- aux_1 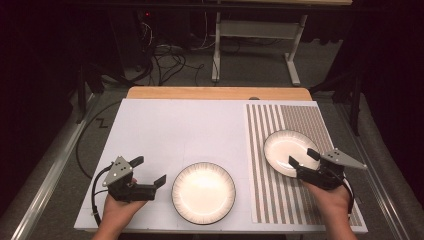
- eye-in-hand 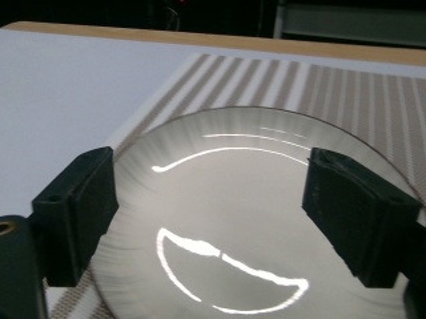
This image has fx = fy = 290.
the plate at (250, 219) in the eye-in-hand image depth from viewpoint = 19.1 centimeters
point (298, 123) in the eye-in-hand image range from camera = 24.8 centimeters
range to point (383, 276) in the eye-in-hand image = 7.8 centimeters
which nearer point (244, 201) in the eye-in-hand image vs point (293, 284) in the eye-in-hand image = Point (293, 284) in the eye-in-hand image
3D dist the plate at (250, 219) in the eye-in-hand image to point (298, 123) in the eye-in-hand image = 10.2 centimeters
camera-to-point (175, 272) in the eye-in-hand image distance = 16.4 centimeters
